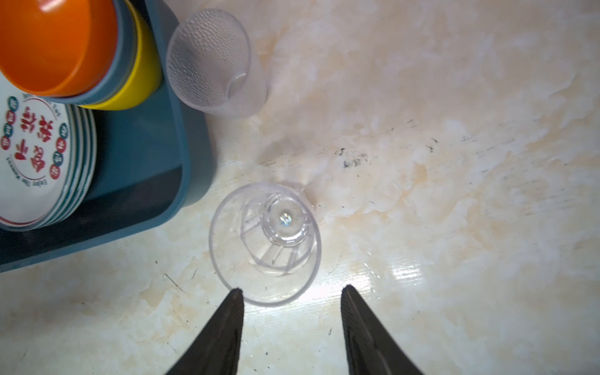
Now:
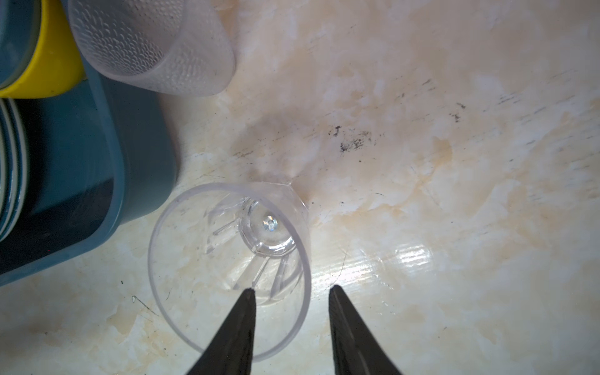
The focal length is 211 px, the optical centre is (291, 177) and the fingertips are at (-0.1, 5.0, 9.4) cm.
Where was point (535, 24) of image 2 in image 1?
[487, 87]
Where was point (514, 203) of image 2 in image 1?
[472, 216]
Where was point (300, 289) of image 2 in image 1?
[309, 266]
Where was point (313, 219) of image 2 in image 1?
[319, 219]
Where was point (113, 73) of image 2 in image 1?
[191, 102]
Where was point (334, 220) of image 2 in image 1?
[335, 220]
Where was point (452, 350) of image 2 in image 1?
[424, 330]
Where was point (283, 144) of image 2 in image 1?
[299, 158]
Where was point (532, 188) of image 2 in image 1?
[485, 205]
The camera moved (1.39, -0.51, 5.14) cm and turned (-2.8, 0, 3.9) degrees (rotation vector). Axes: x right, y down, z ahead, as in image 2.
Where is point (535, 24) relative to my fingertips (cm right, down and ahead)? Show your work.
Match in image 1: (487, 87)
Lens distortion: small
Without the rotation = (487, 87) rotated by (2.8, 0, -3.9) degrees = (485, 61)
Shift in x = 485 - 535 = -50 px
Pixels from centre = 485 - 291 = 194 px
Depth = (focal length * move right - pixels from centre * move ahead) / shift = (211 * 1.39 - 194 * 5.14) / (-50) = (293.29 - 997.16) / (-50) = -703.87 / (-50) = 14.1 cm
Right of the camera ≈ 16.4 cm
Down from the camera ≈ -9.6 cm
Offset = (right, down, depth) - fingertips = (16.4, -9.6, 14.1) - (-0.1, 5.0, 9.4) = (16.5, -14.6, 4.7) cm
Between the fingers? no
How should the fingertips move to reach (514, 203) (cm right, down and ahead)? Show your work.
Match in image 1: (472, 216)
Lens distortion: small
Without the rotation = (472, 216) rotated by (2.8, 0, -3.9) degrees = (473, 193)
Shift in x = 473 - 514 = -41 px
Pixels from centre = 473 - 291 = 182 px
Depth = (focal length * move right - pixels from centre * move ahead) / shift = (211 * 1.39 - 182 * 5.14) / (-41) = (293.29 - 935.48) / (-41) = -642.19 / (-41) = 15.7 cm
Right of the camera ≈ 16.7 cm
Down from the camera ≈ 1.8 cm
Offset = (right, down, depth) - fingertips = (16.7, 1.8, 15.7) - (-0.1, 5.0, 9.4) = (16.8, -3.2, 6.3) cm
Between the fingers? no
